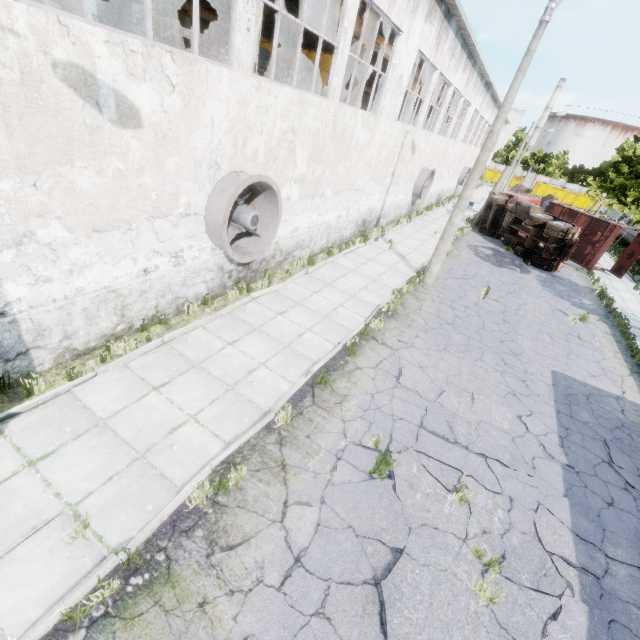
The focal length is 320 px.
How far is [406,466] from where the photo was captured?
5898 millimetres

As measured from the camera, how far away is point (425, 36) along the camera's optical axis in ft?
43.1

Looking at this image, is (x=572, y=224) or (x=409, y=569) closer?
(x=409, y=569)

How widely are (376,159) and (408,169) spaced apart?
5.60 m

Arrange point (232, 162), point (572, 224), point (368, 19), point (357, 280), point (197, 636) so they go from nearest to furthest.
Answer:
point (197, 636) < point (232, 162) < point (357, 280) < point (368, 19) < point (572, 224)

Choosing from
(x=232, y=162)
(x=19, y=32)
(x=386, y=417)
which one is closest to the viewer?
(x=19, y=32)

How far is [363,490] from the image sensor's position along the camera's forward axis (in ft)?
17.7

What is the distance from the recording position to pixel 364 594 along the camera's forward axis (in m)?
4.25

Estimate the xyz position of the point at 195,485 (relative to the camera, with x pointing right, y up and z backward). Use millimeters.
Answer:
(-1871, -2487, -4809)

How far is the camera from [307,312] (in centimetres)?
973

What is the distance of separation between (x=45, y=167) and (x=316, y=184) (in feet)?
26.0

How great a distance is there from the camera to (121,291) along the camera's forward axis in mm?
6570

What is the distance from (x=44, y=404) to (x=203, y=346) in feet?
9.69

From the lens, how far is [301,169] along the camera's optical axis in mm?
9969

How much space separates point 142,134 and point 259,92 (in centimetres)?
312

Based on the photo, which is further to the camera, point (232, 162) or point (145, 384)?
point (232, 162)

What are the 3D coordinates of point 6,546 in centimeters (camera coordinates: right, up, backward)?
(-375, -271, -382)

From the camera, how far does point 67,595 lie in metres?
3.55

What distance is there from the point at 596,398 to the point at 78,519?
40.2ft

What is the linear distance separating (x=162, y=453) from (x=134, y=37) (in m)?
6.58

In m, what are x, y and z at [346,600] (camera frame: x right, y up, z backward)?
(0.34, -3.64, -4.15)

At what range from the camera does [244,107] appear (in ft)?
23.4

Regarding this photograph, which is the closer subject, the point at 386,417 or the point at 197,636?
the point at 197,636
